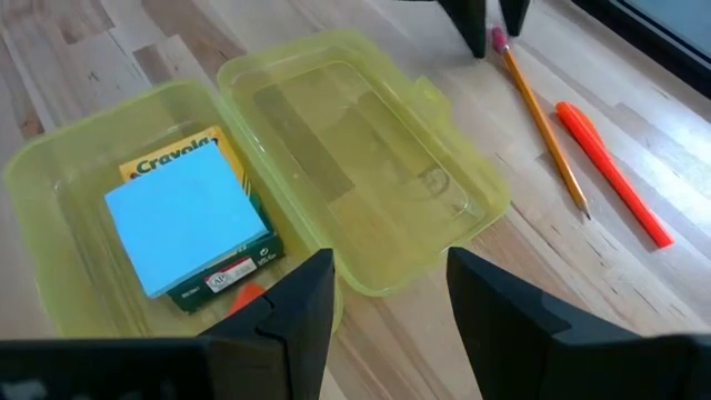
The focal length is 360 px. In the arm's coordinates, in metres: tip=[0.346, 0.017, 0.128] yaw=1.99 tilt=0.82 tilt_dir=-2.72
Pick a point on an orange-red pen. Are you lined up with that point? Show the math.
Orange-red pen: pixel (611, 172)
Going straight down, the gripper lands at: (377, 326)
Gap right in the picture ≈ 0.189 m
Gap up in the picture ≈ 0.116 m
Picture right, in the arm's axes = (cos(yaw), sin(yaw)) = (cos(1.99), sin(1.99)) = (-0.407, 0.913)
Picture up, in the arm's axes = (-sin(yaw), cos(yaw)) = (-0.913, -0.407)
Move = gap right * picture right + gap up * picture up = 0.189 * (-0.407, 0.913) + 0.116 * (-0.913, -0.407) = (-0.183, 0.125) m
Goal = tip + move = (0.346, 0.017) + (-0.183, 0.125) = (0.163, 0.142) m
Distance to move = sqrt((-0.183)^2 + 0.125^2) = 0.222 m
Lined up (within 0.02 m)? 0.222 >= 0.02, so no
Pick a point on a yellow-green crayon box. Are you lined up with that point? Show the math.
Yellow-green crayon box: pixel (168, 159)
Going straight down, the gripper lands at: (377, 326)
Gap right in the picture ≈ -0.143 m
Gap up in the picture ≈ 0.103 m
Picture right, in the arm's axes = (cos(yaw), sin(yaw)) = (cos(1.99), sin(1.99)) = (-0.407, 0.913)
Picture up, in the arm's axes = (-sin(yaw), cos(yaw)) = (-0.913, -0.407)
Move = gap right * picture right + gap up * picture up = -0.143 * (-0.407, 0.913) + 0.103 * (-0.913, -0.407) = (-0.036, -0.172) m
Goal = tip + move = (0.346, 0.017) + (-0.036, -0.172) = (0.310, -0.155) m
Distance to move = sqrt((-0.036)^2 + (-0.172)^2) = 0.176 m
Lined up (within 0.02 m)? 0.176 >= 0.02, so no
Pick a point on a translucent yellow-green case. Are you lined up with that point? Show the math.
Translucent yellow-green case: pixel (367, 156)
Going straight down, the gripper lands at: (377, 326)
Gap right in the picture ≈ -0.007 m
Gap up in the picture ≈ 0.130 m
Picture right, in the arm's axes = (cos(yaw), sin(yaw)) = (cos(1.99), sin(1.99)) = (-0.407, 0.913)
Picture up, in the arm's axes = (-sin(yaw), cos(yaw)) = (-0.913, -0.407)
Move = gap right * picture right + gap up * picture up = -0.007 * (-0.407, 0.913) + 0.130 * (-0.913, -0.407) = (-0.116, -0.059) m
Goal = tip + move = (0.346, 0.017) + (-0.116, -0.059) = (0.230, -0.042) m
Distance to move = sqrt((-0.116)^2 + (-0.059)^2) = 0.130 m
Lined up (within 0.02 m)? 0.130 >= 0.02, so no
